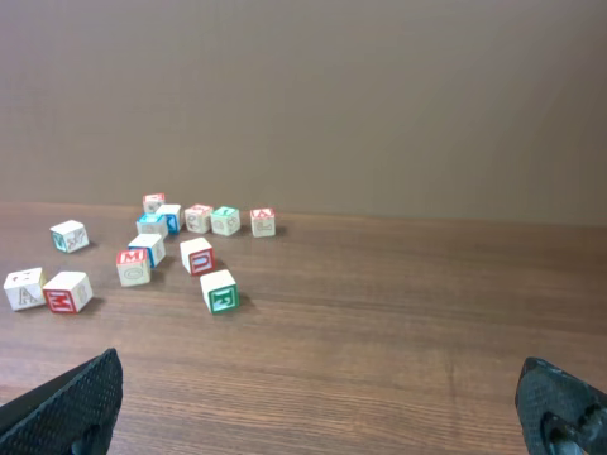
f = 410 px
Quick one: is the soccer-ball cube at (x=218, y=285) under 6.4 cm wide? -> Yes.
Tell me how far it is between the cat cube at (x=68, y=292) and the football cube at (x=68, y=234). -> 14.7 cm.
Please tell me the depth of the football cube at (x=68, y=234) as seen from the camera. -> 52.2 cm.
